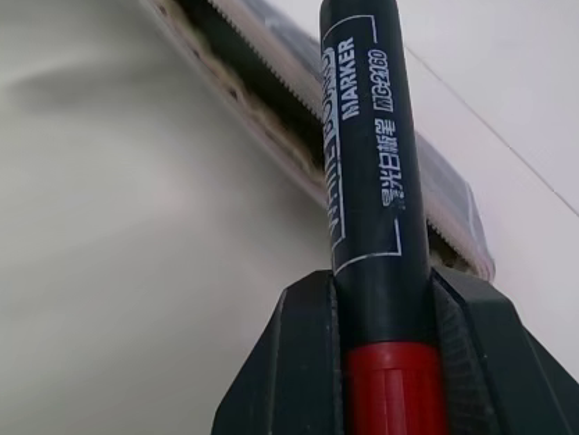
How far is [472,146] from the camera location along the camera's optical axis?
31.8cm

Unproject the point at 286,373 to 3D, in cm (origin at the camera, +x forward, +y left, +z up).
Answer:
(6.5, 0.0, -1.9)

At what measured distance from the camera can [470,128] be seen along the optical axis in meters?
0.328

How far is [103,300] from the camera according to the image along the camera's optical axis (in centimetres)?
17.6

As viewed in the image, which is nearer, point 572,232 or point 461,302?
point 461,302

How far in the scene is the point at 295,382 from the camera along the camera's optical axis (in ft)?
0.208

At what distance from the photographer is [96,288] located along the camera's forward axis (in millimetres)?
179

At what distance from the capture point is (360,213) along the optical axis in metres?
0.093

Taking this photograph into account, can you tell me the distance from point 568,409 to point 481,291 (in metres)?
0.024

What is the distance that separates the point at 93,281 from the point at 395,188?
12.0 centimetres

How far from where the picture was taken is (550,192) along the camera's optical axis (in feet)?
1.044

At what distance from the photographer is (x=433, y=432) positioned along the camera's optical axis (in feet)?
0.228

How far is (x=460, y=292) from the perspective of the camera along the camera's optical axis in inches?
3.11

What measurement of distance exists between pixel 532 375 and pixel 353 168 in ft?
0.160

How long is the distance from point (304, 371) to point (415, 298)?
0.026m

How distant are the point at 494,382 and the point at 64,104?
0.210 m

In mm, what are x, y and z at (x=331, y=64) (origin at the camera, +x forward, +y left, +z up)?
(112, -9, 30)

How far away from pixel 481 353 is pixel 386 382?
14 mm

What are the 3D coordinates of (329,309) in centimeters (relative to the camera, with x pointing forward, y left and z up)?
(7.9, -0.6, -1.3)

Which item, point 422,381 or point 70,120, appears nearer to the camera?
point 422,381
